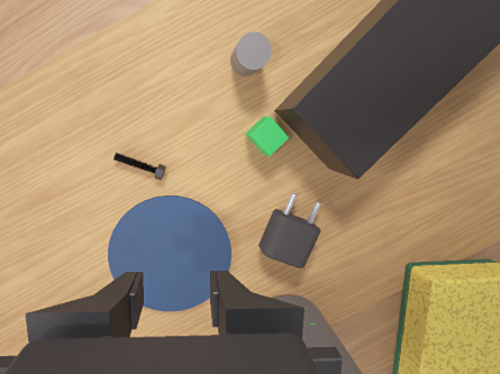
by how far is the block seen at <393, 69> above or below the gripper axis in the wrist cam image 0.102 m up
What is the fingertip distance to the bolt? 0.102 m
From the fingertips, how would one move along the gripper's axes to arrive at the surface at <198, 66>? 0.012 m to the right, 0.109 m up, 0.095 m forward
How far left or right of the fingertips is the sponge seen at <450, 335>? 0.194 m to the right
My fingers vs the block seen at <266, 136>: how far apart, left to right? 0.055 m to the right
